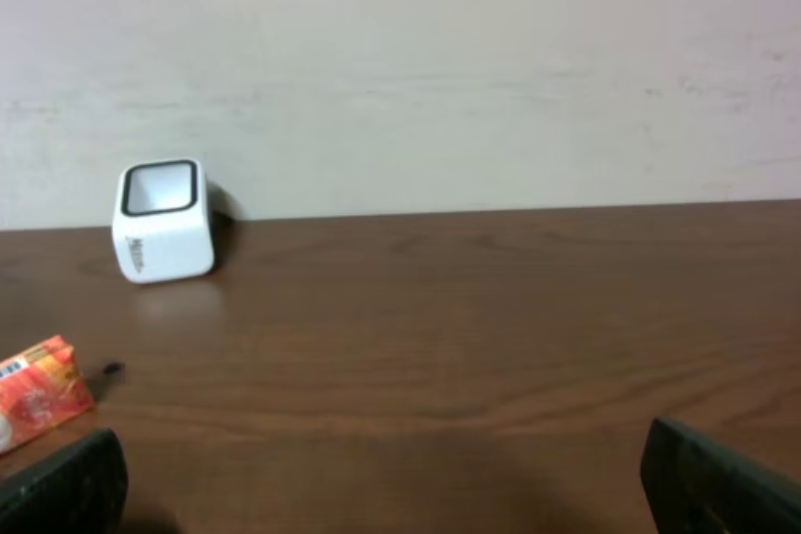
The camera is separated from the white barcode scanner at (x=162, y=205) by 49.9 centimeters.
From the image, the width of the white barcode scanner at (x=162, y=205) is estimated at 8.7 centimeters.
